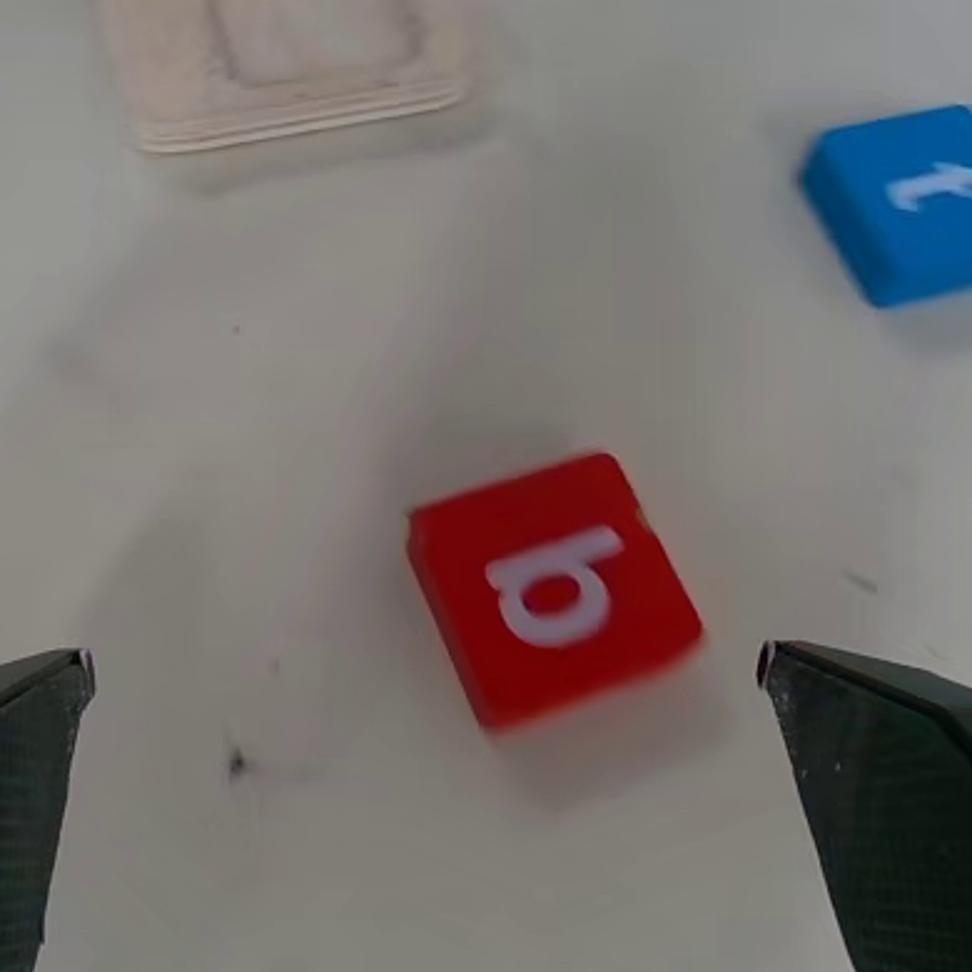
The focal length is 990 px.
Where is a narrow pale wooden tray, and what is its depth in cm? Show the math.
Position in the image: (218, 73)
Edge pixels: (123, 76), (469, 76)
Size in the image = 469 - 123 = 346 px
Real size: about 6.4 cm
Distance = focal length * real size / size in the image = 990 * 6.4 / 346 = 18.3 cm
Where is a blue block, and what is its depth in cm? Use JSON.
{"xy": [928, 213], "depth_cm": 16.7}
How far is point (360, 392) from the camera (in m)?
0.16
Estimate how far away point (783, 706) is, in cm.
10.2
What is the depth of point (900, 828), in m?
0.08
